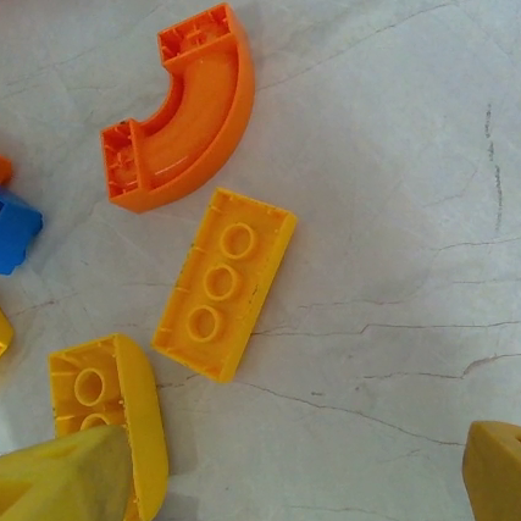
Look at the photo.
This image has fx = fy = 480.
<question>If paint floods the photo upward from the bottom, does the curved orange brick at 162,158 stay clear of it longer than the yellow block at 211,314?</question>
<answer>yes</answer>
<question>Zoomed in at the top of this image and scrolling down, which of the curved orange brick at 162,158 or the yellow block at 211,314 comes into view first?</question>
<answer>the curved orange brick</answer>
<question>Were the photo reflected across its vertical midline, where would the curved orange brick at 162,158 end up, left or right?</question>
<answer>right</answer>
